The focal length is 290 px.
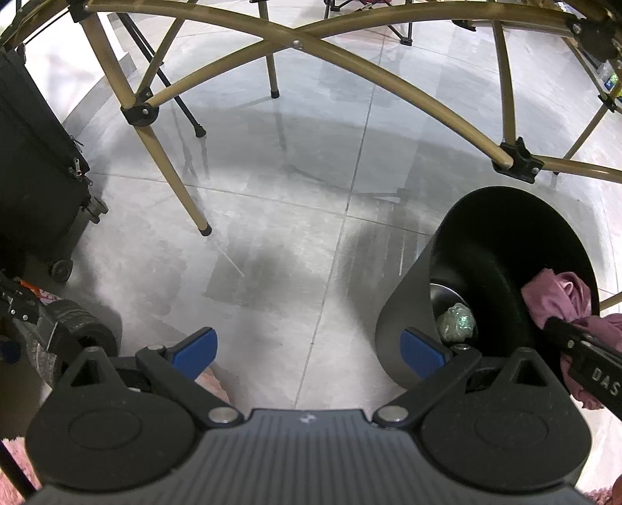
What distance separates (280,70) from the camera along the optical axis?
74.6 cm

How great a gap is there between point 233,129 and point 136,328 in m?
0.507

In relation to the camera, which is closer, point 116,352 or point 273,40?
point 273,40

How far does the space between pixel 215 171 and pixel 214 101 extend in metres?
0.280

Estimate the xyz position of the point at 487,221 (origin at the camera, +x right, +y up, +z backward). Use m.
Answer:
(0.204, 0.044, -0.286)

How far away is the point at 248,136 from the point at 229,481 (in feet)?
2.286

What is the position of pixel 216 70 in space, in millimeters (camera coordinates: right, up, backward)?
(-80, 164, -203)

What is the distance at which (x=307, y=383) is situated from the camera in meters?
0.437

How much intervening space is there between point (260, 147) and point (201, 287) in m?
0.339

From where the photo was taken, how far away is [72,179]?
1.477 ft

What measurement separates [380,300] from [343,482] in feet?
1.506

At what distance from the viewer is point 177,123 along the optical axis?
678 millimetres

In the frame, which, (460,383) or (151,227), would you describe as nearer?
(460,383)

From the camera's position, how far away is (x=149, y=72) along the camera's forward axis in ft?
0.848

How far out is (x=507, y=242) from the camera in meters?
0.304

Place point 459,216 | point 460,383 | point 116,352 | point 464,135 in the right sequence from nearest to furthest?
point 460,383 → point 464,135 → point 459,216 → point 116,352

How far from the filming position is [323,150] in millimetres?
608

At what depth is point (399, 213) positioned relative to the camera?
0.544 meters

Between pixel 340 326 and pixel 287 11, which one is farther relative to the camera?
pixel 287 11

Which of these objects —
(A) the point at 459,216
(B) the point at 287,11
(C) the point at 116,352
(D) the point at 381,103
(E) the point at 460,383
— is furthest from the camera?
(B) the point at 287,11

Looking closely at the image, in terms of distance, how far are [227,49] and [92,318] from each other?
0.985m

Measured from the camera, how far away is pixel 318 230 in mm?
537

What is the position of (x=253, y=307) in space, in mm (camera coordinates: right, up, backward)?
(-96, -80, -488)
